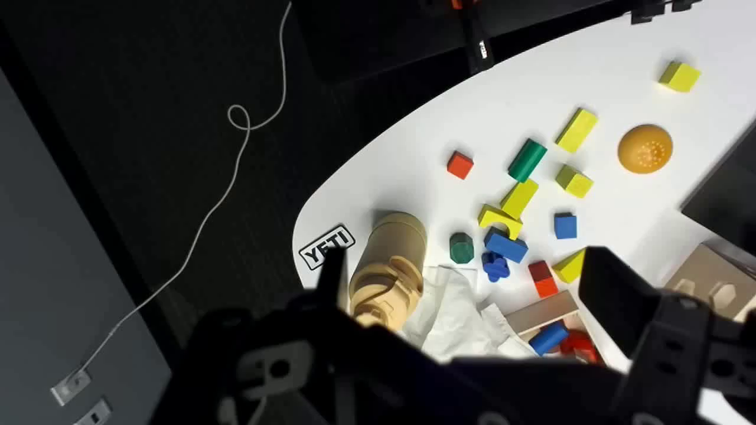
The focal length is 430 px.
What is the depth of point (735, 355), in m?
0.11
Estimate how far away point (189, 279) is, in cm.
172.3
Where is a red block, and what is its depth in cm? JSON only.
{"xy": [547, 290], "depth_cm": 67.2}
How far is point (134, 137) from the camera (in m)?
1.56
